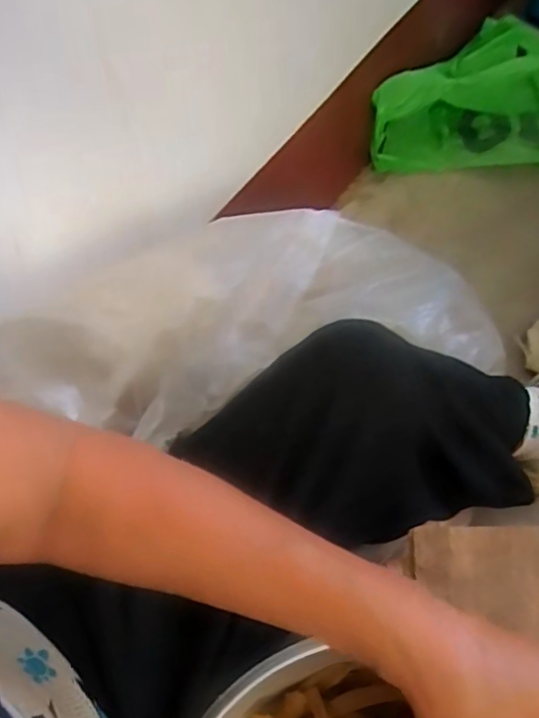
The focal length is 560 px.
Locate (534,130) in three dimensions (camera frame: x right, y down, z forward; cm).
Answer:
(43.0, -35.6, 98.7)

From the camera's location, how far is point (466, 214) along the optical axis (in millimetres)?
944

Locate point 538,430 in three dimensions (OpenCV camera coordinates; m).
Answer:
(0.286, 0.080, 0.587)

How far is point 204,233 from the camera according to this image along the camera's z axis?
1.647ft

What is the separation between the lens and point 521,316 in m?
0.855

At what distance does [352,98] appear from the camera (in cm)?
87.1

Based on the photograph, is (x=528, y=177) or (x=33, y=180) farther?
(x=528, y=177)

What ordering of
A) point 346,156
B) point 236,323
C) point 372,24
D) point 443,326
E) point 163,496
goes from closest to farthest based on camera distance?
1. point 163,496
2. point 236,323
3. point 443,326
4. point 372,24
5. point 346,156

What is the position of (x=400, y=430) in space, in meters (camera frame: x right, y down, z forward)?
(0.095, 0.055, 0.404)

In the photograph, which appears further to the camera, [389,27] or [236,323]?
[389,27]

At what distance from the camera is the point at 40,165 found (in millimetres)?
621

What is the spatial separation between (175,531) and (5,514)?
7.4 cm

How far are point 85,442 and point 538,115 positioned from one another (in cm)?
100.1

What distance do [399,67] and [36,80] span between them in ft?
1.980

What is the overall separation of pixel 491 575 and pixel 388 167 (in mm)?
792

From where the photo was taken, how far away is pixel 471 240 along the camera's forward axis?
0.922m

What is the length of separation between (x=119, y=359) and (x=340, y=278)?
0.775ft

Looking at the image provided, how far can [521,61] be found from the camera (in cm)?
94.8

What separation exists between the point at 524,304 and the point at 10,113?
70.0 centimetres

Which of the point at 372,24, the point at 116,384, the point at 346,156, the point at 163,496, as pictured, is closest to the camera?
the point at 163,496

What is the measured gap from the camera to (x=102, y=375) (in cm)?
40.0

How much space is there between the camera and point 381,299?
54.2cm

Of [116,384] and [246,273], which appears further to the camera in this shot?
[246,273]
